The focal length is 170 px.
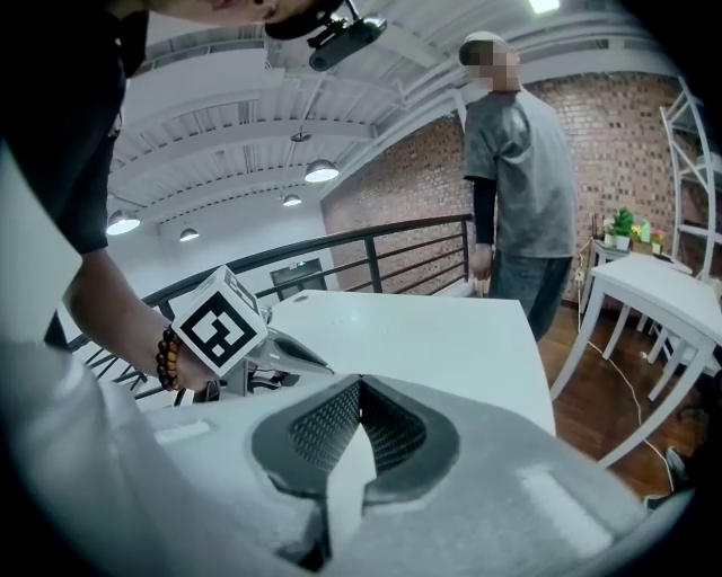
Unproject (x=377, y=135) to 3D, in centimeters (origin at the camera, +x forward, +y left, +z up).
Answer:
(248.2, -26.0, 287.2)

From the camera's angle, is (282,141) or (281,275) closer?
(282,141)

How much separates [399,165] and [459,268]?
6.438 ft

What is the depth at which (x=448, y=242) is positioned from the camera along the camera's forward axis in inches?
91.30

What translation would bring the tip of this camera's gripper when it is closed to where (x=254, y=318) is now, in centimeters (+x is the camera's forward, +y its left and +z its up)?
(3.9, 9.6, 2.8)

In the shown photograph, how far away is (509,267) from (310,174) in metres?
2.508

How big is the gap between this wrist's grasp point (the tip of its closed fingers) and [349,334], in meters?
0.271

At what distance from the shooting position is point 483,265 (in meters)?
0.607

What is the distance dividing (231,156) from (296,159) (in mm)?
1453

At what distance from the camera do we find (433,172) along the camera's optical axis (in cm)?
203.9

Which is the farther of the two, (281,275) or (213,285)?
(281,275)

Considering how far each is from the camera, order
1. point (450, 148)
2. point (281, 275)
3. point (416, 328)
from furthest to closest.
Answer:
point (281, 275), point (450, 148), point (416, 328)

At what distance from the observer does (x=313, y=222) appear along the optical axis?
18.201 feet

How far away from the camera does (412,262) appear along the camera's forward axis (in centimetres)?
308.1

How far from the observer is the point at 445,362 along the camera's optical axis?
24.0cm

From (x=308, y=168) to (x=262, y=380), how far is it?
269.6 cm

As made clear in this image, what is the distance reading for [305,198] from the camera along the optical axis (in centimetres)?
520.7

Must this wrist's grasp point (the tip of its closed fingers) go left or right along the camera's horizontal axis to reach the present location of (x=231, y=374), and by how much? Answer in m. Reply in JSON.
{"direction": "left", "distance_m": 0.129}

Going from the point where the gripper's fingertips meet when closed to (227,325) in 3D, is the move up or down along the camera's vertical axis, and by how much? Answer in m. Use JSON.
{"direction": "up", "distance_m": 0.022}

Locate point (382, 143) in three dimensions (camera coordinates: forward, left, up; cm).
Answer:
(244.2, -34.9, 261.9)

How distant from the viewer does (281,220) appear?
16.476ft

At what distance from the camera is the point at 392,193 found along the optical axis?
284.8cm

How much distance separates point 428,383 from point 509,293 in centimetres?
57.6

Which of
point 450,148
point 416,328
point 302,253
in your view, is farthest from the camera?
point 450,148

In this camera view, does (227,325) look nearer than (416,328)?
Yes

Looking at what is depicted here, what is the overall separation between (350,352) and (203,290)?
0.256 m

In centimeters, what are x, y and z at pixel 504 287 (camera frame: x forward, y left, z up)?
(54.2, -54.0, 1.6)
